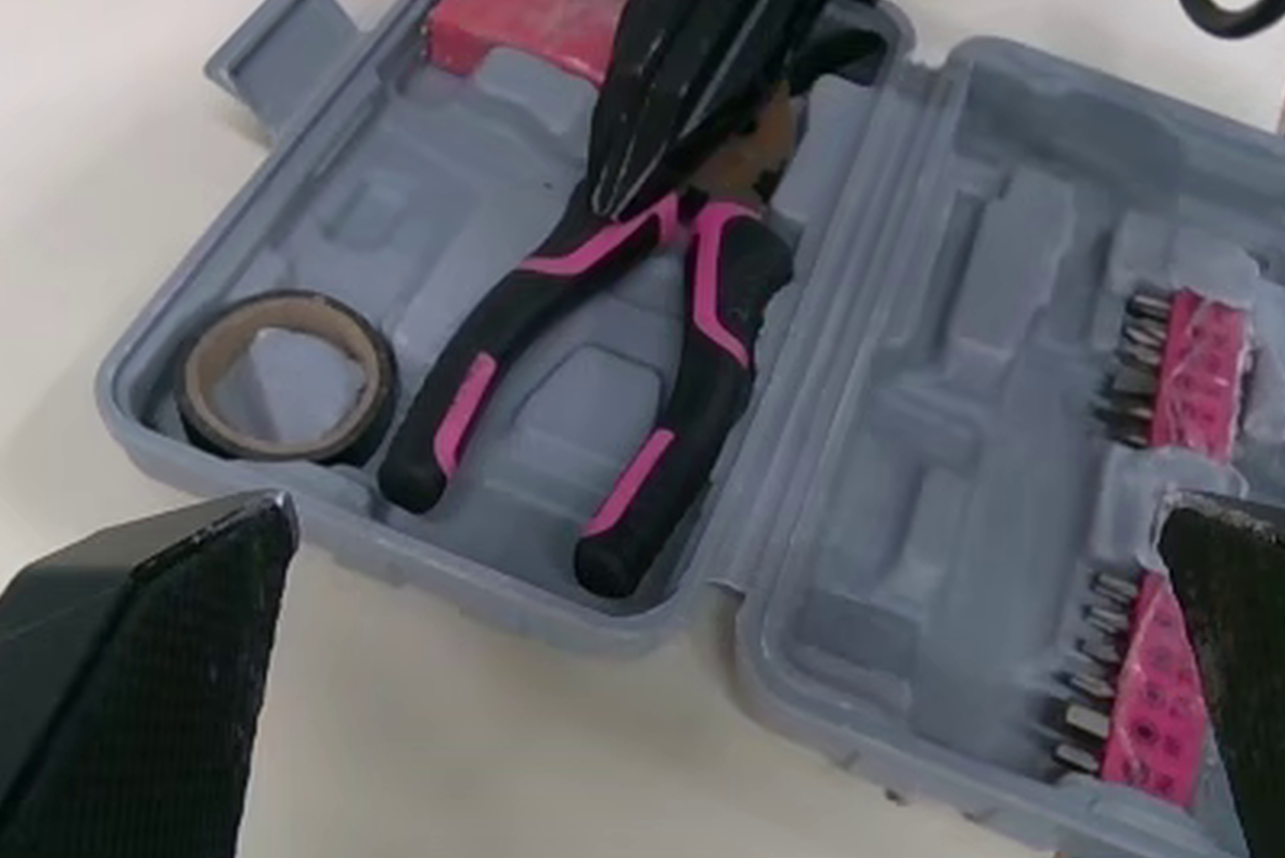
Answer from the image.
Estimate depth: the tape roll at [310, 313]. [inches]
10.3
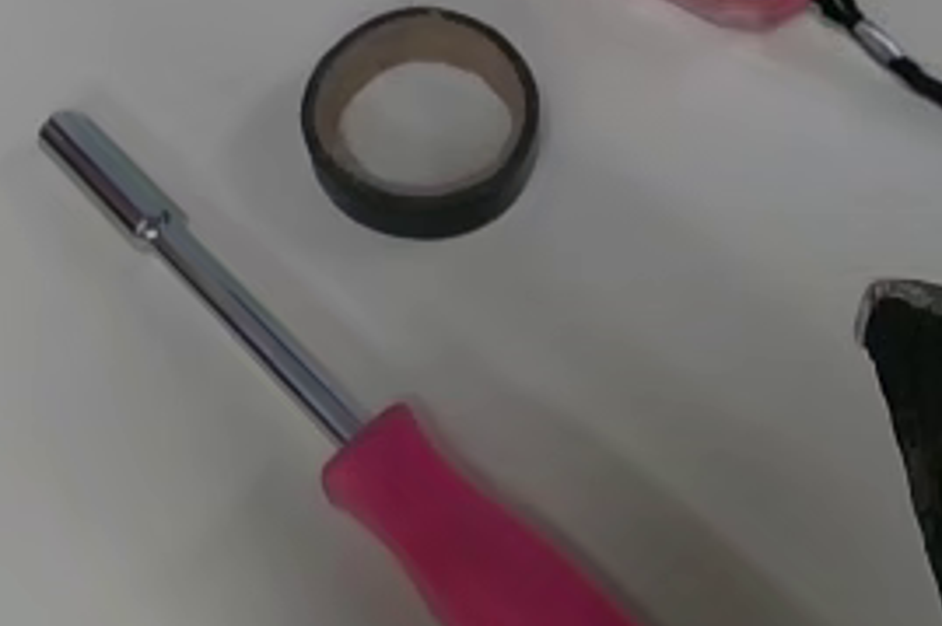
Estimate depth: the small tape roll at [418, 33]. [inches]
10.1
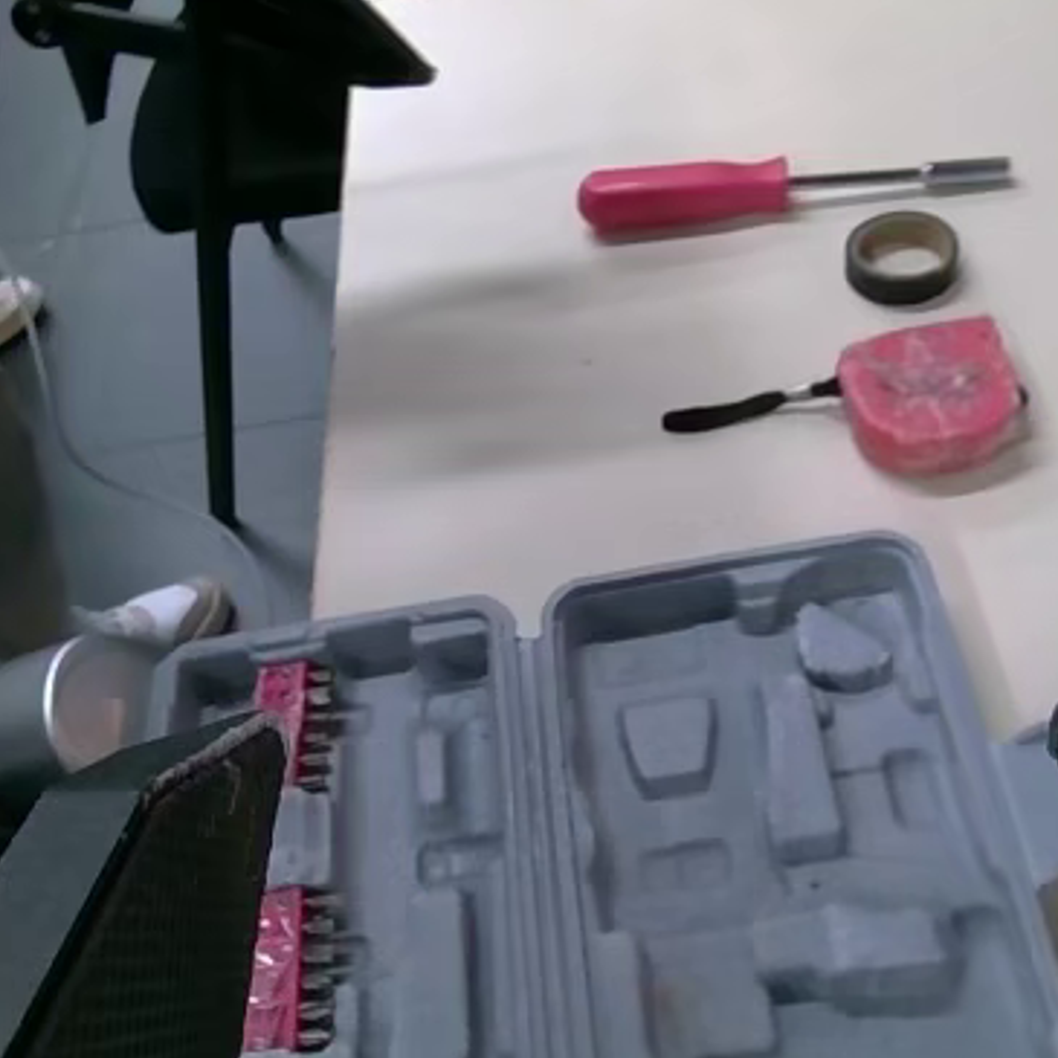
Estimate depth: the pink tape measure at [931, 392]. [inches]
15.2
